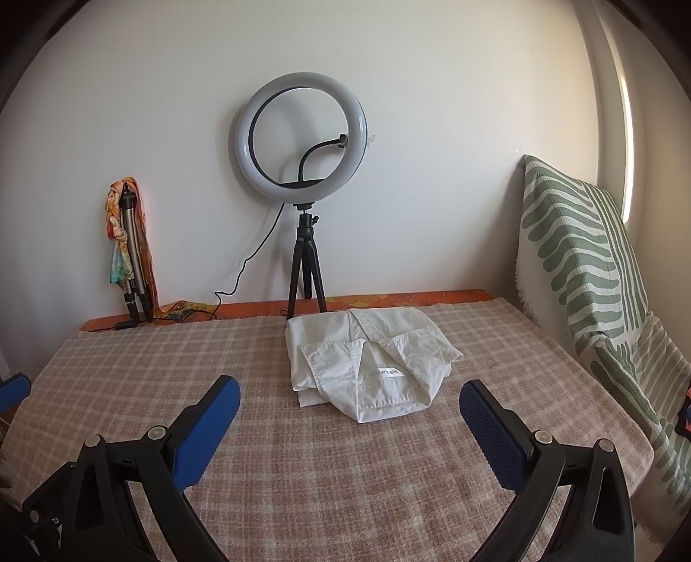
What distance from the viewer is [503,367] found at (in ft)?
1.240

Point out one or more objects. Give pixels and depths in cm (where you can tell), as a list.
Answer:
- colourful scarf (124, 257): 41.4 cm
- checked blanket (345, 467): 23.5 cm
- black tripod (305, 232): 48.7 cm
- green-striped pillow (583, 268)
- small white garment (367, 365): 34.6 cm

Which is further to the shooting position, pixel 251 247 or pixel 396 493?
pixel 251 247

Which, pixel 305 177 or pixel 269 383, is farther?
pixel 305 177

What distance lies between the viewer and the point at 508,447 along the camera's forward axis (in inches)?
2.36

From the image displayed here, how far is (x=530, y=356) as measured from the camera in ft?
1.302

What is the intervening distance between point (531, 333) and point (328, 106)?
636mm

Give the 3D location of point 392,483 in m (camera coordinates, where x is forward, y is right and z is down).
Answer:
(0.216, 0.044, 0.184)

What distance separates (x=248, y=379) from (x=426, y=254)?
19.27 inches

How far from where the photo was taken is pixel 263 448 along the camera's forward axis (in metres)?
0.248

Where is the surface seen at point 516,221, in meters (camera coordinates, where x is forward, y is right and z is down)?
(0.636, 0.484, -0.225)

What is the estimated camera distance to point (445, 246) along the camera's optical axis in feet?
2.067

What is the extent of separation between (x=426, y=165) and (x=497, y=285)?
0.424 metres

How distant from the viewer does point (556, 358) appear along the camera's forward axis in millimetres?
384

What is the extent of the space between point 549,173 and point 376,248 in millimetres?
547

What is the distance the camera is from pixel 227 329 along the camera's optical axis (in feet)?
1.577

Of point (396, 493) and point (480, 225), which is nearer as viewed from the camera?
point (396, 493)

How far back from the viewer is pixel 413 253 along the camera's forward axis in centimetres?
62.2
